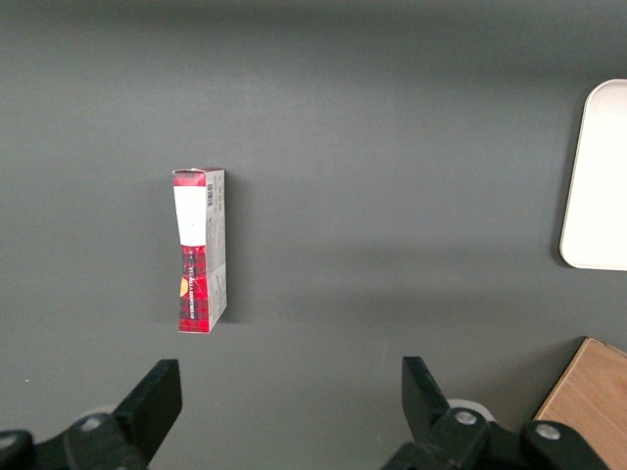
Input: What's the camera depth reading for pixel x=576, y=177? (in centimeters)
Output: 52.8 centimeters.
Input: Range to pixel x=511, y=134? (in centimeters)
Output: 51.9 centimeters.
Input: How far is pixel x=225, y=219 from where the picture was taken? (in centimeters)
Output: 54.0 centimeters.
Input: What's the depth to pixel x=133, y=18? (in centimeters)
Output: 48.7 centimeters.
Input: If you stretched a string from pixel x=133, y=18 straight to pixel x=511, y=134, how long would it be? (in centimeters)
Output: 52.4 centimeters.
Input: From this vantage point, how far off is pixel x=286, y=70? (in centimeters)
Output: 50.0 centimeters.
